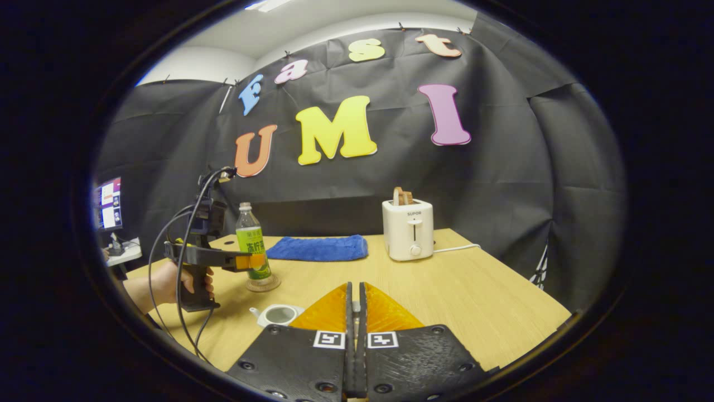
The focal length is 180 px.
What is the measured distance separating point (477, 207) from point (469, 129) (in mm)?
340

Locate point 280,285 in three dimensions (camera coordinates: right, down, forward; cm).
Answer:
(-18.1, 20.8, 34.2)

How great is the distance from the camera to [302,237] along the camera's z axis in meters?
0.748

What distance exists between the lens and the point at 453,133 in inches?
20.96

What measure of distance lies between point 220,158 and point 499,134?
4.978 ft

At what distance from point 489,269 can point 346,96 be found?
89.7cm

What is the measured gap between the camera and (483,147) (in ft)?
1.670

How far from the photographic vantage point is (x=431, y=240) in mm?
433

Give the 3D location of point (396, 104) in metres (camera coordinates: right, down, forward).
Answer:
(0.155, -0.470, 0.606)

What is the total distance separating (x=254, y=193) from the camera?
812 millimetres

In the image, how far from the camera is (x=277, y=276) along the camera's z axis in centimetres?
38.7

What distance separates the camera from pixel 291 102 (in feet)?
2.465

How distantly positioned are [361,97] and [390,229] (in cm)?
64.4

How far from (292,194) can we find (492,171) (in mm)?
833

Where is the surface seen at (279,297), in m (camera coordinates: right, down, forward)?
(-0.162, 0.211, 0.291)

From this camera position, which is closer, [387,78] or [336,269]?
[336,269]

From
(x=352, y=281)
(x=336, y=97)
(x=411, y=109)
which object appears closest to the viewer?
(x=352, y=281)

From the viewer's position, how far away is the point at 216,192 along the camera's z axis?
0.903 m

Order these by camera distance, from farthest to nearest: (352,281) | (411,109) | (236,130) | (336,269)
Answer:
(236,130) → (411,109) → (336,269) → (352,281)

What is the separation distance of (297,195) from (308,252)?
32.7cm

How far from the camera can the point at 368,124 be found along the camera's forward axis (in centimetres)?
65.0

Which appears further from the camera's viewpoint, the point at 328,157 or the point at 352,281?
the point at 328,157

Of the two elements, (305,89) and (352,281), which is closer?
(352,281)
